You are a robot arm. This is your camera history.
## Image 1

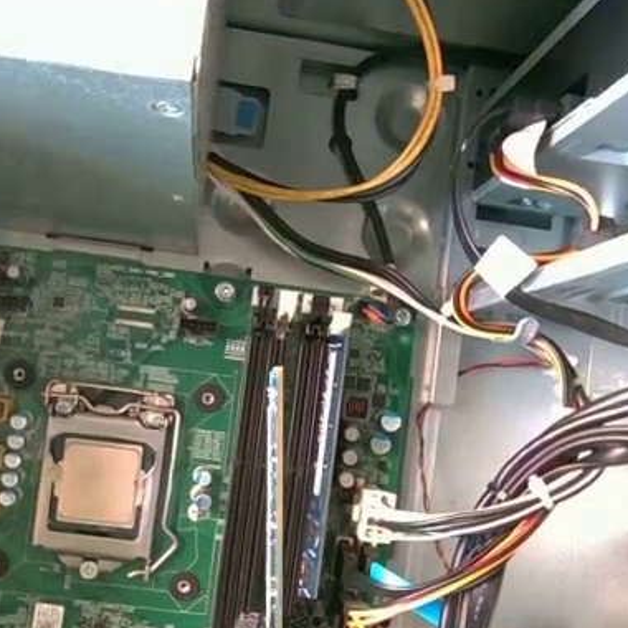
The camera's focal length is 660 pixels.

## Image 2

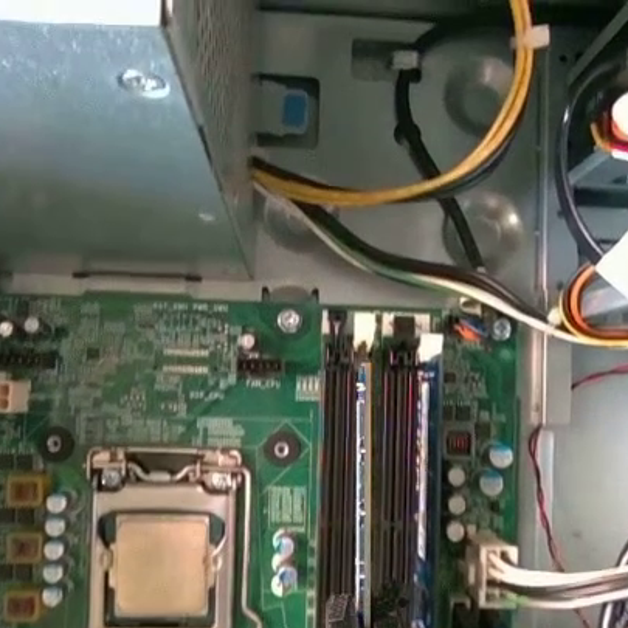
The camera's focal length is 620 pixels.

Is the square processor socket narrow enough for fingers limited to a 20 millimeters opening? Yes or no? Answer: no
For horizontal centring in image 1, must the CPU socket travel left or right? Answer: right
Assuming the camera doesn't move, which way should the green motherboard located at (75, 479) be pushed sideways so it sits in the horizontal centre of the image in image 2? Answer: right
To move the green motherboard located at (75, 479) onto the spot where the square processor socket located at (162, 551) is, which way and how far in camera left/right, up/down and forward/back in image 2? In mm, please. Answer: right by 29 millimeters, then down by 23 millimeters, then back by 3 millimeters
